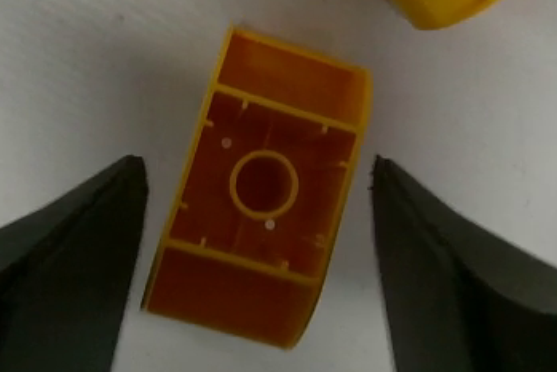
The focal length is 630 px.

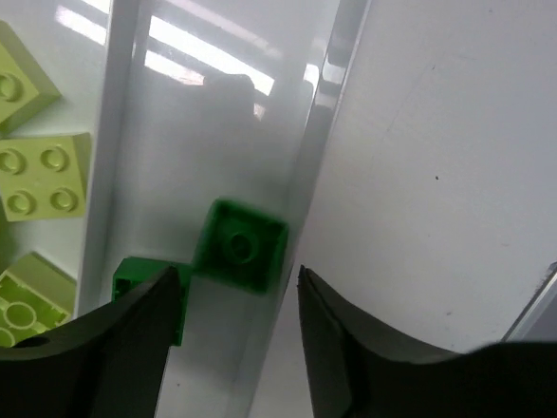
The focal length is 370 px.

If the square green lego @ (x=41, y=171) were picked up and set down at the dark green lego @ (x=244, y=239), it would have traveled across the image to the right.
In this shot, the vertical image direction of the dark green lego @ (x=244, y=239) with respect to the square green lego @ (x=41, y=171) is down.
